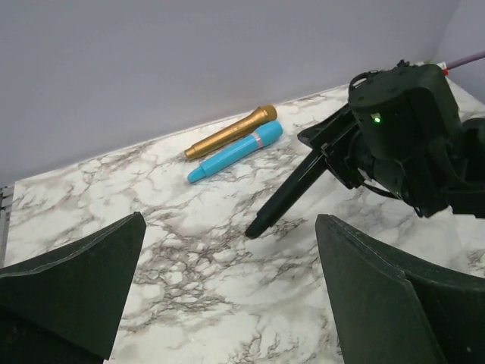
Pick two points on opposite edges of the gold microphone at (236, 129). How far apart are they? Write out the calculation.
Real span ~ 23.0 cm
Edge pixels: (187, 157), (274, 109)
Span in the image = sqrt((274 - 187)**2 + (157 - 109)**2) = 99 px
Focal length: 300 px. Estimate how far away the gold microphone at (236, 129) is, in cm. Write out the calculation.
Depth = focal length * real span / span in the image = 300 * 23.0 / 99 = 69.7 cm
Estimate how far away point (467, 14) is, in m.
0.734
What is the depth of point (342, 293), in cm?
11.3
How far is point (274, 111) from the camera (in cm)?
68.9
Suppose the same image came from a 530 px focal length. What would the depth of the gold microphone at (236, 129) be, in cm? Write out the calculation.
Depth = focal length * real span / span in the image = 530 * 23.0 / 99 = 123.1 cm
